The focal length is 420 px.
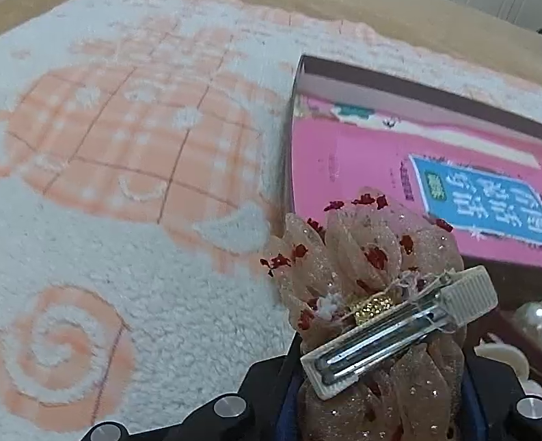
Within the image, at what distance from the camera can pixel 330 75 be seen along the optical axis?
35.1cm

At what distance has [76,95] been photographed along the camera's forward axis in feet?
0.98

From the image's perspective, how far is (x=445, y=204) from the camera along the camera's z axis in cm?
27.1

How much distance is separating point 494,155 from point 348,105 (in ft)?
0.48

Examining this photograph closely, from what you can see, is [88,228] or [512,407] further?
[88,228]

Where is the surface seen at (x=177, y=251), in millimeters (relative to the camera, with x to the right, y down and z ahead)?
(-46, 15, 201)

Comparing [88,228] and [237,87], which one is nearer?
[88,228]

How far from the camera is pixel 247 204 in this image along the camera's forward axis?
0.24 m

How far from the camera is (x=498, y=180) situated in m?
0.31

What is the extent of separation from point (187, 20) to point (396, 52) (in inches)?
10.94

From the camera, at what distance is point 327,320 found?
0.09 metres

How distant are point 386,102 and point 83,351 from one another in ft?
1.04

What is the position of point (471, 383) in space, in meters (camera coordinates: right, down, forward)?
(0.041, 0.035, 0.077)

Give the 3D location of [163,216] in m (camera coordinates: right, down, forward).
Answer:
(-0.058, -0.002, 0.220)

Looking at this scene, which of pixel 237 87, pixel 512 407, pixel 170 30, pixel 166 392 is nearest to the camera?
pixel 512 407

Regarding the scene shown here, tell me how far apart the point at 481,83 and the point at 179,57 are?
404mm

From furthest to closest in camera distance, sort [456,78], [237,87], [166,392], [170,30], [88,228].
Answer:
[456,78], [170,30], [237,87], [88,228], [166,392]

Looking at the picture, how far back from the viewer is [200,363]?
0.16 m

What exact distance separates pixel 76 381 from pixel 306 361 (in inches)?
4.13

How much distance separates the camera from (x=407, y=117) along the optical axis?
36.6cm

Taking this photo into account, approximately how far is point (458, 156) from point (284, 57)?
21.5 centimetres

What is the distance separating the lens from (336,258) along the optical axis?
9.9 centimetres

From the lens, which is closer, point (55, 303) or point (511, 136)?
point (55, 303)
